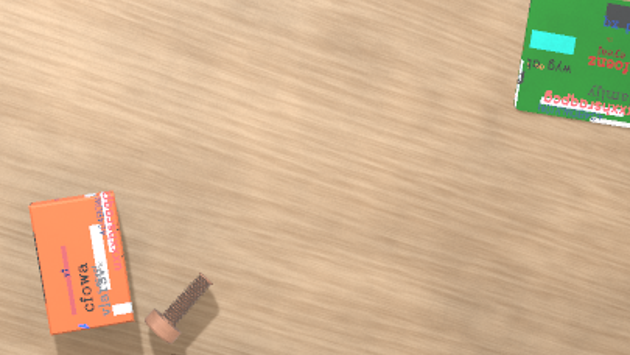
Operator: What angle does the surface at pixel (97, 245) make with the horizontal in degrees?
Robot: Approx. 0°.
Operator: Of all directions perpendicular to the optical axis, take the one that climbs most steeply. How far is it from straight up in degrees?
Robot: Approx. 77°.
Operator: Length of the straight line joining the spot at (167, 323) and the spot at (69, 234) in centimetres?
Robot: Approx. 5cm.
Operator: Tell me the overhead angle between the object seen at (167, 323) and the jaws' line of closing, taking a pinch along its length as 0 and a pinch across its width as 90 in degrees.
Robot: Approx. 48°.
